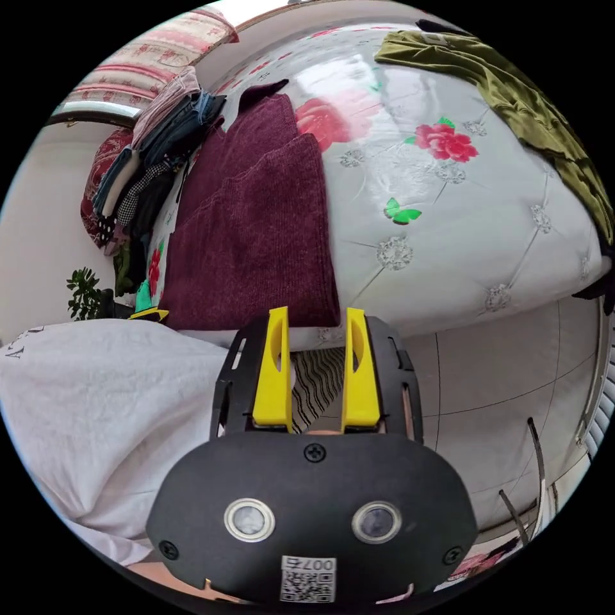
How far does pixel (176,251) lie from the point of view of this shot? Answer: 0.555 metres.
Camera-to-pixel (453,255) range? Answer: 0.183 metres.
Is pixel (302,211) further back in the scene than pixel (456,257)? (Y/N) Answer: Y.
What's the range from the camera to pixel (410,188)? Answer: 0.203 metres.
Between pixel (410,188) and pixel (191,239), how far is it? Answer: 0.612 metres.
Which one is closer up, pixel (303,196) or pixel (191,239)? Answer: Pixel (303,196).
